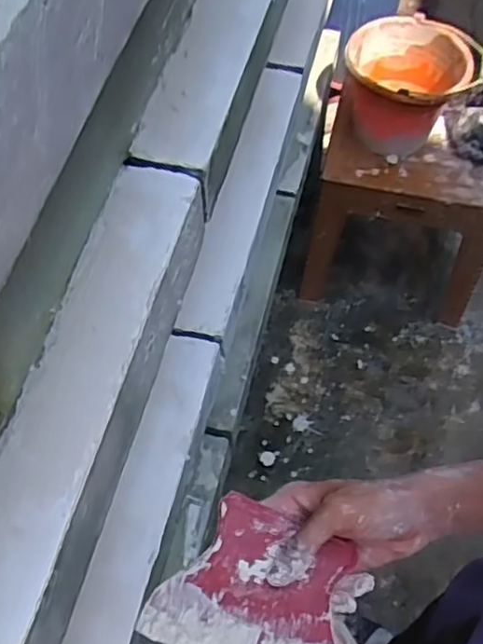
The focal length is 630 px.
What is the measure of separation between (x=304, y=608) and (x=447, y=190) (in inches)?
53.55

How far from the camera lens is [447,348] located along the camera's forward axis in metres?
1.826

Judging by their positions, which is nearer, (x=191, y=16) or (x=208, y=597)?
(x=208, y=597)

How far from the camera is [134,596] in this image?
684 millimetres

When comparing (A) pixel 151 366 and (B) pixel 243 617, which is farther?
(A) pixel 151 366

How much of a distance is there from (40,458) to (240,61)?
0.523 m

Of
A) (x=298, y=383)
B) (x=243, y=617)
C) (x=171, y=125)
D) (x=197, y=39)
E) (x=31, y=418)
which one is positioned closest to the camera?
(x=243, y=617)

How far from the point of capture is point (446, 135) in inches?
62.56

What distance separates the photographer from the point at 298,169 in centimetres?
154.4

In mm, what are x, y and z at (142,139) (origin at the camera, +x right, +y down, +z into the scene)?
(-101, -179, 705)

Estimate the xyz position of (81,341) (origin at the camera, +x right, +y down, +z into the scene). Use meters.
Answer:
(-0.139, 0.022, 0.559)

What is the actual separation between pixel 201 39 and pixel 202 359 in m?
0.378

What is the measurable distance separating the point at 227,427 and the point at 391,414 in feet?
2.392

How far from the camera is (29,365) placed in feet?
1.760

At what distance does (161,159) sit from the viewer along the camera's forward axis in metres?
0.689

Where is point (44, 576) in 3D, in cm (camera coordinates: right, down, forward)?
(-14.4, 18.6, 43.2)

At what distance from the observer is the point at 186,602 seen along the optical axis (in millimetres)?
366

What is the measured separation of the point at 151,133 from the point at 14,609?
49.3cm

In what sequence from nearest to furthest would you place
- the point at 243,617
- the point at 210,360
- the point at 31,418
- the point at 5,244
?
1. the point at 5,244
2. the point at 243,617
3. the point at 31,418
4. the point at 210,360

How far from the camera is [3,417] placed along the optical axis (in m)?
0.499

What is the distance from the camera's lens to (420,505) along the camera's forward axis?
39.3 cm

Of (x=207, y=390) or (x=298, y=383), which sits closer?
(x=207, y=390)

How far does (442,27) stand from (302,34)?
17.79 inches
